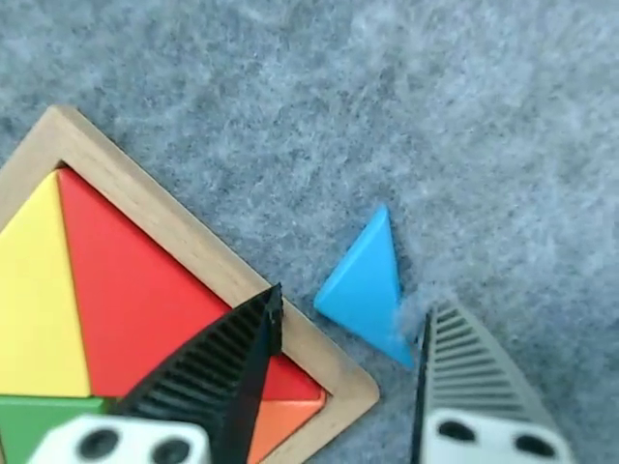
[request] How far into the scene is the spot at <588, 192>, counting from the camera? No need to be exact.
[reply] 5 in
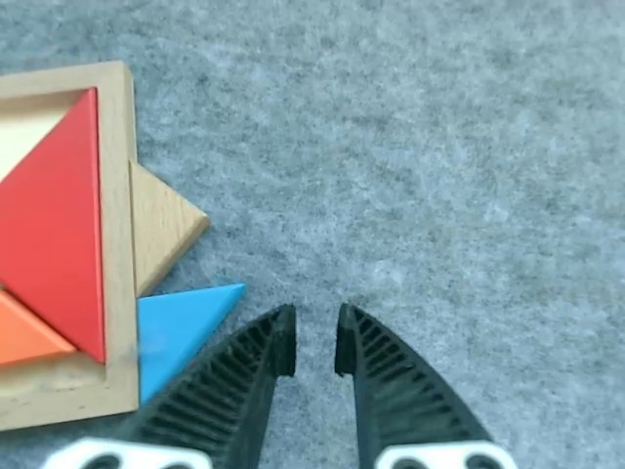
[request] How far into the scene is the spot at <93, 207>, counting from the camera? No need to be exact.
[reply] 5 in
